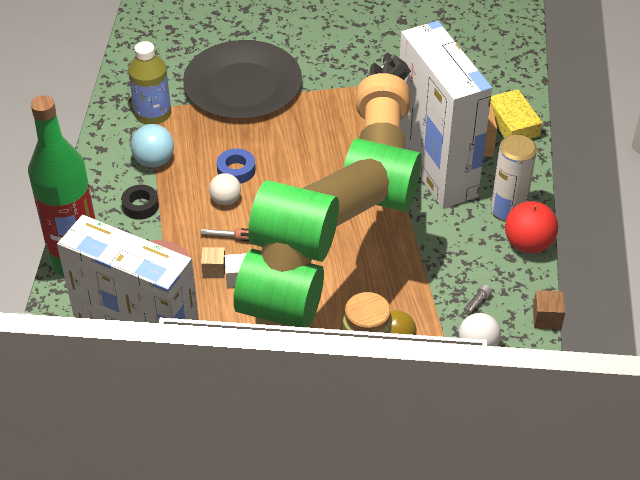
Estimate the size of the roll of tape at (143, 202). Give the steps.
Real size ~ 5.4 cm
Edge pixels: (122, 202), (158, 202)
Size in the image = 158 - 122 = 36 px
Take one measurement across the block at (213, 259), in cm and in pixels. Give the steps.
Real size ~ 4.3 cm
Edge pixels: (213, 247), (213, 277)
Size in the image = 277 - 247 = 30 px
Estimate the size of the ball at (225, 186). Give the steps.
Real size ~ 4.6 cm
Edge pixels: (225, 173), (225, 204)
Size in the image = 204 - 173 = 31 px
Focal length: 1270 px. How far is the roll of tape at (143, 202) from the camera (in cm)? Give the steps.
Depth = focal length * real size / size in the image = 1270 * 5.4 / 36 = 190.5 cm
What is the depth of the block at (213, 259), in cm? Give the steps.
Depth = focal length * real size / size in the image = 1270 * 4.3 / 30 = 182.0 cm
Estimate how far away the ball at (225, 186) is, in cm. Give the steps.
Depth = focal length * real size / size in the image = 1270 * 4.6 / 31 = 188.5 cm
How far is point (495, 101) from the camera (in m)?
2.020
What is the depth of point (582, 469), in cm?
114.6
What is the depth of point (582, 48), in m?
3.182
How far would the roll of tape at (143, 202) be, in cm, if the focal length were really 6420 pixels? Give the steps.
Depth = focal length * real size / size in the image = 6420 * 5.4 / 36 = 963.0 cm
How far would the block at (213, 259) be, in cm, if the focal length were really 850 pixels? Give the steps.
Depth = focal length * real size / size in the image = 850 * 4.3 / 30 = 121.8 cm
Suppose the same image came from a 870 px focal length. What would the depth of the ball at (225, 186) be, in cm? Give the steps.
Depth = focal length * real size / size in the image = 870 * 4.6 / 31 = 129.1 cm
